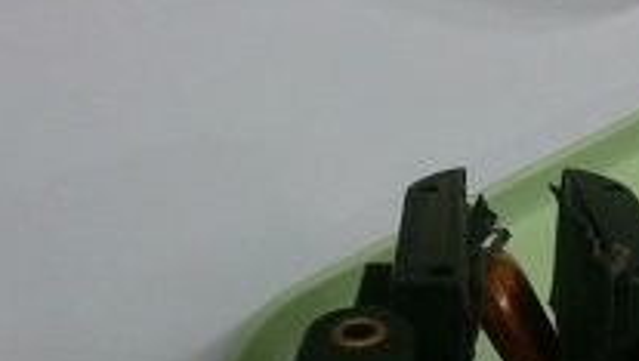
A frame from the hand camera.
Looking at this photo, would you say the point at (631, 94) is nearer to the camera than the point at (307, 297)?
no
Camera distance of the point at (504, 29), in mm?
240
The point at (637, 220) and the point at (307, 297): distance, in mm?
83
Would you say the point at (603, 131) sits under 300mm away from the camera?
yes
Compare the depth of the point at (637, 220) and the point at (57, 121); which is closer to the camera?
point at (637, 220)
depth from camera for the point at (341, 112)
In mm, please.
209
